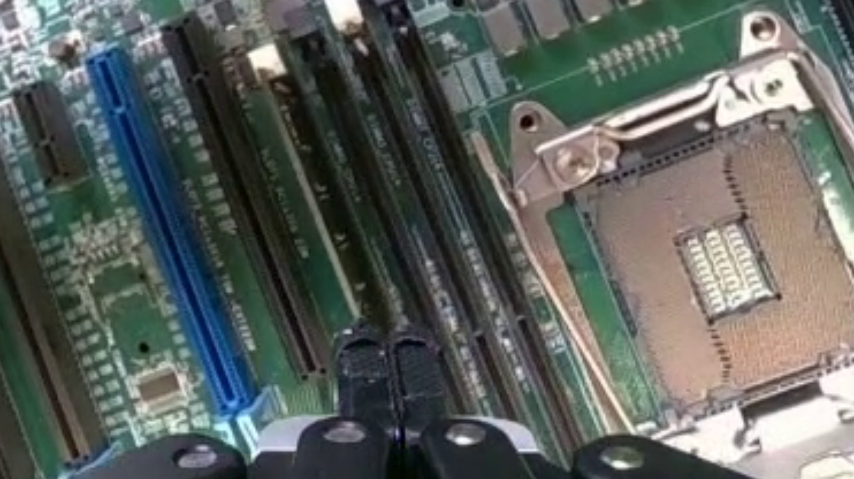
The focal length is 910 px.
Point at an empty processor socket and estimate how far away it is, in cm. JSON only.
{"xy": [721, 263], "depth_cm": 20.4}
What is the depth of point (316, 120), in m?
0.217
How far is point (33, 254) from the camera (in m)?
0.226
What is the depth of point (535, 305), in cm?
21.0
